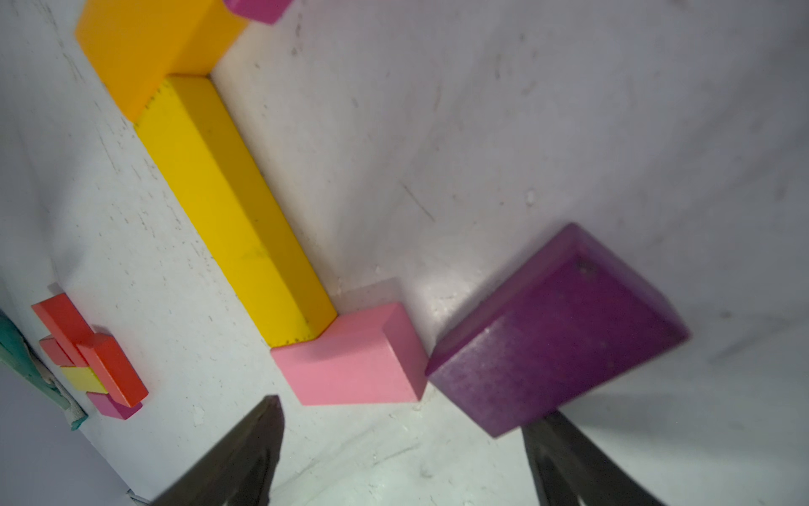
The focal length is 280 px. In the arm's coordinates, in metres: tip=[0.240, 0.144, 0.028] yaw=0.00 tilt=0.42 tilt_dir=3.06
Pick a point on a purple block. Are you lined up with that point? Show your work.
Purple block: pixel (556, 332)
Spot straight below the gripper: (403, 404)
Offset right in the picture ≈ 0.038 m
Offset up in the picture ≈ 0.041 m
Picture right, in the arm's axes = (cos(yaw), sin(yaw)) = (cos(0.00), sin(0.00)) = (1.000, 0.000)
Picture up, in the arm's axes = (-sin(yaw), cos(yaw)) = (0.000, 1.000)
Move = offset right × picture right + offset up × picture up = 0.038 × (1.000, 0.000) + 0.041 × (0.000, 1.000) = (0.038, 0.041) m
Target = tip + move = (0.240, 0.144) + (0.038, 0.041) = (0.278, 0.185) m
Length of the move = √(0.038² + 0.041²) = 0.056 m
Lined up (within 0.02 m)? 0.056 ≥ 0.02, so no
